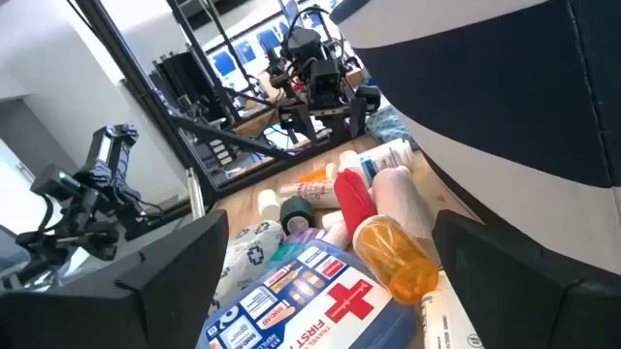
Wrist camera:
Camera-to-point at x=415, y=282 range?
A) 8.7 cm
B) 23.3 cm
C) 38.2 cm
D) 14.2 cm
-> B
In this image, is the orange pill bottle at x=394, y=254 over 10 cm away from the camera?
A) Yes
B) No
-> A
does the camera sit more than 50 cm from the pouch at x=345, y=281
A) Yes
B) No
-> B
